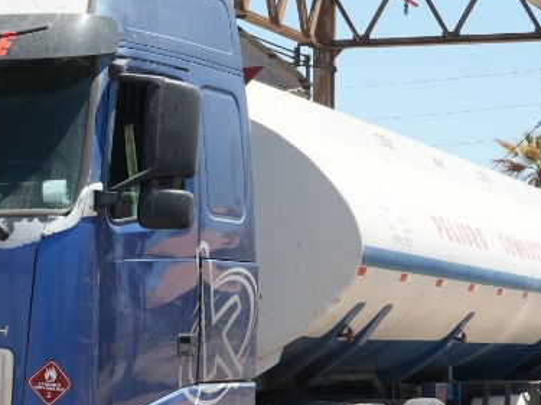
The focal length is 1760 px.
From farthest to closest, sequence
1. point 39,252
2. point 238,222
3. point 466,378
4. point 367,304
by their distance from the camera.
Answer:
point 466,378
point 367,304
point 238,222
point 39,252

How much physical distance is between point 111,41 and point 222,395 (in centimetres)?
214

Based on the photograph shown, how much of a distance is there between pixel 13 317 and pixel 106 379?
0.57 meters

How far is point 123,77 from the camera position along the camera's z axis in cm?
825

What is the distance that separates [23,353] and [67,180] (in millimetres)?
820

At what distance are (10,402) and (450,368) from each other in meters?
7.98

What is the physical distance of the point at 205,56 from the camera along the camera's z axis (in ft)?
31.1

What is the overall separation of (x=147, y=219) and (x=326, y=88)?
60.3ft

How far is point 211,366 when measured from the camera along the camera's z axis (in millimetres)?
9104

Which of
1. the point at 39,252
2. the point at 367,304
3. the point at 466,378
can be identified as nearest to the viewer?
the point at 39,252

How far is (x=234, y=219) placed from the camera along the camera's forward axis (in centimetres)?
947

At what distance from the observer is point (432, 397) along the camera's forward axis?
47.2 feet

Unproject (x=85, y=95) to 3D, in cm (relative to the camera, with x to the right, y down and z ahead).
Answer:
(-84, -49, 808)

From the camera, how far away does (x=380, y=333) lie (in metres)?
12.5

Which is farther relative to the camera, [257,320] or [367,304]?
[367,304]

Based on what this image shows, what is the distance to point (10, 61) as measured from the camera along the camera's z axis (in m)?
8.12

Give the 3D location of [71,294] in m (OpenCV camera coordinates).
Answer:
(-0.87, 0.41, 7.72)

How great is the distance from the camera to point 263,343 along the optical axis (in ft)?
37.4

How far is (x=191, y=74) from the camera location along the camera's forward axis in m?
9.22

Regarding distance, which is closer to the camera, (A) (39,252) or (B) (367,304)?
(A) (39,252)

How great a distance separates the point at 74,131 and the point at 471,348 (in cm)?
766

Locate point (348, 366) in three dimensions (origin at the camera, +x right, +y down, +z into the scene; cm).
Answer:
(54, 116, 1258)

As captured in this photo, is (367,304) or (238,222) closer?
(238,222)
